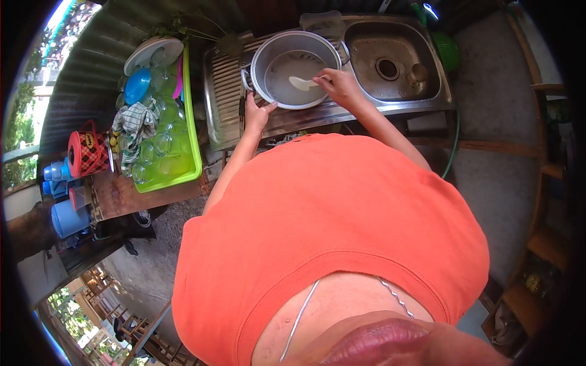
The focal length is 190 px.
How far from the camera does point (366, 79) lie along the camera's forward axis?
0.646m

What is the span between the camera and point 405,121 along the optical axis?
1178 mm

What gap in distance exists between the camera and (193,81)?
71.4 centimetres

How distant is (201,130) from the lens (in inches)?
35.89

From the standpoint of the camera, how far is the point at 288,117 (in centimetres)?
61.1

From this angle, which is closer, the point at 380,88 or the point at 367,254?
the point at 367,254

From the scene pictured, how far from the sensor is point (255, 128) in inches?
16.00

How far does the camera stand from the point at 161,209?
1.351m

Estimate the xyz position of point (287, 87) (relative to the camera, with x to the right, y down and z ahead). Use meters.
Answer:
(-0.012, -0.286, 0.545)

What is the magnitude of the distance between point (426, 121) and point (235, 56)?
1.122 m

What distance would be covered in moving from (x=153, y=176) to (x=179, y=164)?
15.5cm

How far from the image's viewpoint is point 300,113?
1.944ft

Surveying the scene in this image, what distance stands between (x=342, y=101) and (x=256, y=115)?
0.634 feet

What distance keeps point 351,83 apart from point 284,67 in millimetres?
287

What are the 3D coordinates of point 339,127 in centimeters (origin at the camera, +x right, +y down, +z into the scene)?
(26.9, -28.1, 100.0)

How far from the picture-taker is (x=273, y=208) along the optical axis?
19.5 cm

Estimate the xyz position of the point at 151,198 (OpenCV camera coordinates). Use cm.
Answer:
(-59.5, 8.7, 63.6)

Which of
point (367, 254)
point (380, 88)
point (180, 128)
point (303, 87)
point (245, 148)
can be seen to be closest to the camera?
point (367, 254)

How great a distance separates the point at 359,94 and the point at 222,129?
1.509 ft

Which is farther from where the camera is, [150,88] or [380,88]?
[380,88]

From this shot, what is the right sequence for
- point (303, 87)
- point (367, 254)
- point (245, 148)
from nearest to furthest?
1. point (367, 254)
2. point (245, 148)
3. point (303, 87)

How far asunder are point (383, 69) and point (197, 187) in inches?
33.60

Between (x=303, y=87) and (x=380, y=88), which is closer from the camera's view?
(x=303, y=87)
